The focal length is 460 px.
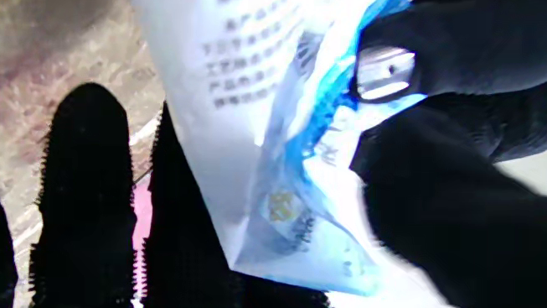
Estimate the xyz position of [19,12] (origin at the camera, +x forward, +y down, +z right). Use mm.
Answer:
(92, -30, -53)

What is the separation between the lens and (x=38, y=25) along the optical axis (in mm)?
99

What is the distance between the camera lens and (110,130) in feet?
0.304

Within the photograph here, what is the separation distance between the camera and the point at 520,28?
114 mm

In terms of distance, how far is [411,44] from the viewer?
0.109 metres

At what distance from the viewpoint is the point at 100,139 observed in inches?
3.56

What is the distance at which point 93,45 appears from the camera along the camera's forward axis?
0.396 feet

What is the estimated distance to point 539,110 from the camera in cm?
16.5

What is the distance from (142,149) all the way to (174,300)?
126 millimetres

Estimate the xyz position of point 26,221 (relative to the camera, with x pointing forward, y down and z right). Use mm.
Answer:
(162, 25, -95)

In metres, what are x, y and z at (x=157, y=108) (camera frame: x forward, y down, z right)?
(0.183, -0.018, -0.047)

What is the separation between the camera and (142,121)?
0.594ft

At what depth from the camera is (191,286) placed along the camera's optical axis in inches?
3.57
